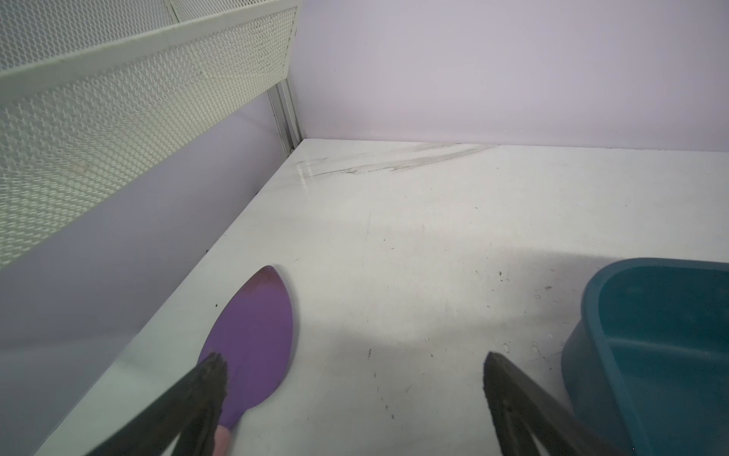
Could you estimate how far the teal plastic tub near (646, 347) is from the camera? Around 162 mm
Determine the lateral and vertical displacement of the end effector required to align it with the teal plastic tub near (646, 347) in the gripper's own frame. 184 mm right, then 50 mm down
